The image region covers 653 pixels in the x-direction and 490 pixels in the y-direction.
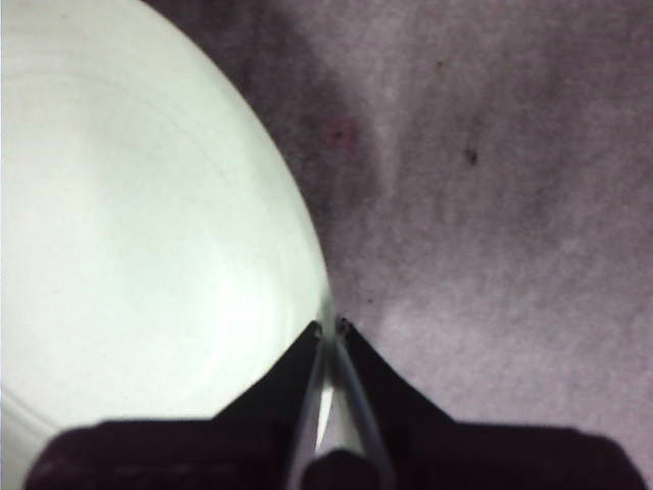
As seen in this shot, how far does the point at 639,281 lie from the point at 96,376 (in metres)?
0.194

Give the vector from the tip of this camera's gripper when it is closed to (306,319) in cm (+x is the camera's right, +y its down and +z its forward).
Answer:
(-0.9, -0.1, 1.8)

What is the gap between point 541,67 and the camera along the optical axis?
0.116 metres

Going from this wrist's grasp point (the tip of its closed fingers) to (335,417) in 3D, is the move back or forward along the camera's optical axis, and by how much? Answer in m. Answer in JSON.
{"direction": "forward", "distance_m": 0.029}

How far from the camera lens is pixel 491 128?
0.404ft

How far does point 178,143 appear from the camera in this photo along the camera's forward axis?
144 mm

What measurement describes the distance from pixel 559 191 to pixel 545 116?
20 millimetres

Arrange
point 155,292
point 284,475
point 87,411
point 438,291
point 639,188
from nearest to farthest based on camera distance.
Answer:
point 284,475 → point 639,188 → point 438,291 → point 155,292 → point 87,411

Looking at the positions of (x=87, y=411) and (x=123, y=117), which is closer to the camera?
(x=123, y=117)

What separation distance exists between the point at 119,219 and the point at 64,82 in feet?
0.152

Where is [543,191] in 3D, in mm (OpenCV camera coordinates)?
(56, -14, 125)

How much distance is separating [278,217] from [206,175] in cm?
2.7

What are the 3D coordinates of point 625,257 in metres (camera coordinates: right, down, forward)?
(0.079, 0.004, 0.126)

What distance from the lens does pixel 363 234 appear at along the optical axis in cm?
14.1

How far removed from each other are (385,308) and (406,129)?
56 millimetres

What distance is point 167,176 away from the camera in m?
0.149

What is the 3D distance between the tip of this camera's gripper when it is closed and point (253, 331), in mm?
39

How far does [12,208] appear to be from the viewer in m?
0.168

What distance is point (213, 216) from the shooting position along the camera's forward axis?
0.150m

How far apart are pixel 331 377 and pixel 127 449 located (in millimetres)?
71

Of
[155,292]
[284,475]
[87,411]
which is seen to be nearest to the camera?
[284,475]

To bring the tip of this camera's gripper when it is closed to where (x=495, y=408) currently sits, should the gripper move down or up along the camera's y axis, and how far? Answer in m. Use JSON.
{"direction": "down", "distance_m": 0.028}

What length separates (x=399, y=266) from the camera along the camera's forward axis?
0.142 meters

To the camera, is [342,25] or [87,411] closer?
[342,25]

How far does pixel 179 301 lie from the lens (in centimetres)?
16.4

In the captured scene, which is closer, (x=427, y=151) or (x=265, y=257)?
(x=427, y=151)

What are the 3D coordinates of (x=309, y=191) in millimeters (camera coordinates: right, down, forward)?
(-8, -16, 141)
